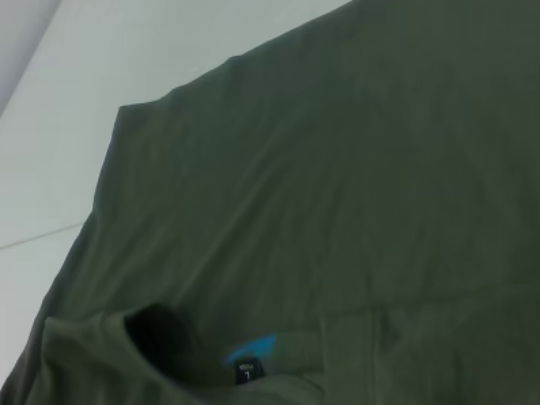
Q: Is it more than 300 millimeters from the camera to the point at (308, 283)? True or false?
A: true
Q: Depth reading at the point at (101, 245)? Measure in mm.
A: About 591 millimeters.
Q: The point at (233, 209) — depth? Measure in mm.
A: Somewhere near 510 millimeters.
